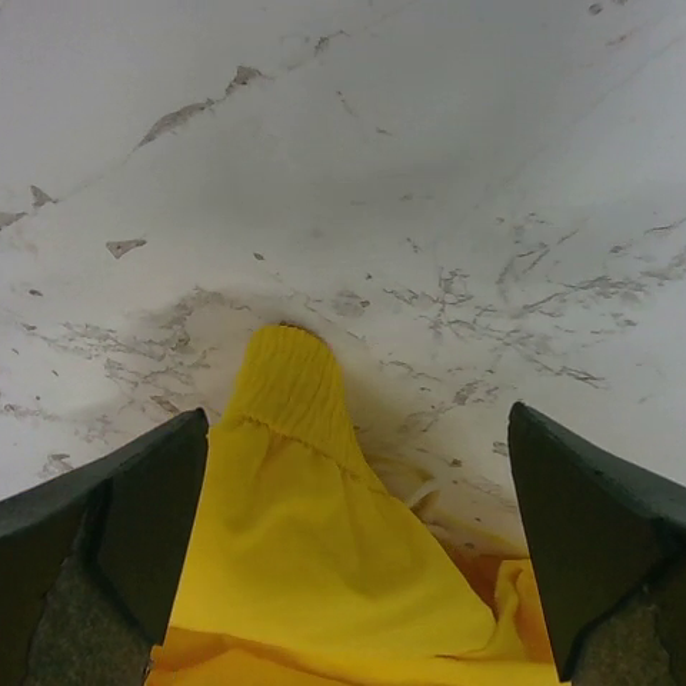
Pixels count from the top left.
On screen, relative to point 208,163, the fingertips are lower.
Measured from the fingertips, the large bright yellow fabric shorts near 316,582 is 0.06 metres away.
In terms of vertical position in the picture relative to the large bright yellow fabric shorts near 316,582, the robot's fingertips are further up.
